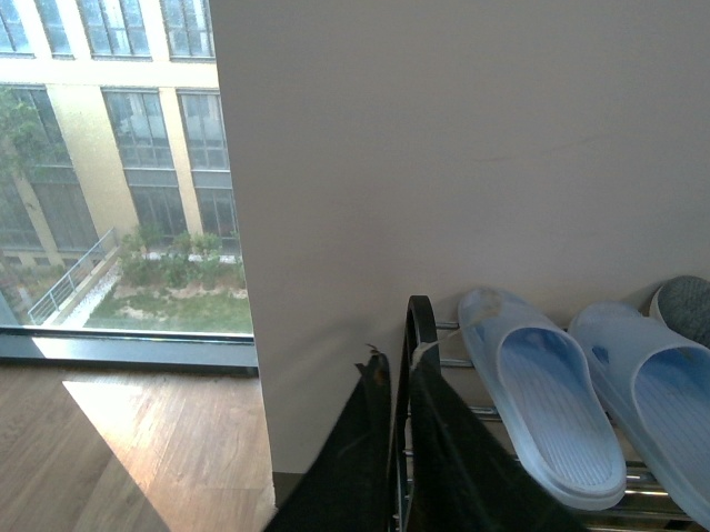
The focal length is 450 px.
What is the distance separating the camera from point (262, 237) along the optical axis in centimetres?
49.5

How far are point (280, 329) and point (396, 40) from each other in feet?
1.17

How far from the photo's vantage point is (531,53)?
15.60 inches

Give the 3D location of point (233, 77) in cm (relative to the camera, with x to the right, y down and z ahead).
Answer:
(-11.1, -17.3, 40.6)

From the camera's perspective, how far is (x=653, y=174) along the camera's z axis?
17.88 inches

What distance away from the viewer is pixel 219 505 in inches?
33.03

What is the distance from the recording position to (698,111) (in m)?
0.42

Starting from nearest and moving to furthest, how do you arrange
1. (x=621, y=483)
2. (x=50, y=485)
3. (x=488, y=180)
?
(x=621, y=483) < (x=488, y=180) < (x=50, y=485)

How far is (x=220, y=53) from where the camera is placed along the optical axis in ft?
1.30

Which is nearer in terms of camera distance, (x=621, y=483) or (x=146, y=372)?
(x=621, y=483)

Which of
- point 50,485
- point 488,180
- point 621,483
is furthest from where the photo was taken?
point 50,485

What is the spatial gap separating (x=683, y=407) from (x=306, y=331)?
39.6 centimetres

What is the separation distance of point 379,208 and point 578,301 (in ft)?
0.90

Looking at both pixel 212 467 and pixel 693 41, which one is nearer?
pixel 693 41

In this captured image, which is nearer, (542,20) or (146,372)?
(542,20)

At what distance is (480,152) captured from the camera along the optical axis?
443mm

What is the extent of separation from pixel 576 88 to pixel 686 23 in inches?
3.79

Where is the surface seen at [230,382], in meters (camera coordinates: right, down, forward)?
(-0.325, 0.305, 1.152)

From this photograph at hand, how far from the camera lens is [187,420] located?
3.394 feet

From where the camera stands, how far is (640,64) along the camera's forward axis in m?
0.40

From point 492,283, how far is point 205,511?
2.295 ft

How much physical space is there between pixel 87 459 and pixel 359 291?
80.7 cm

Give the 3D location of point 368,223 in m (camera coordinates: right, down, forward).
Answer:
(0.015, -0.046, 0.486)
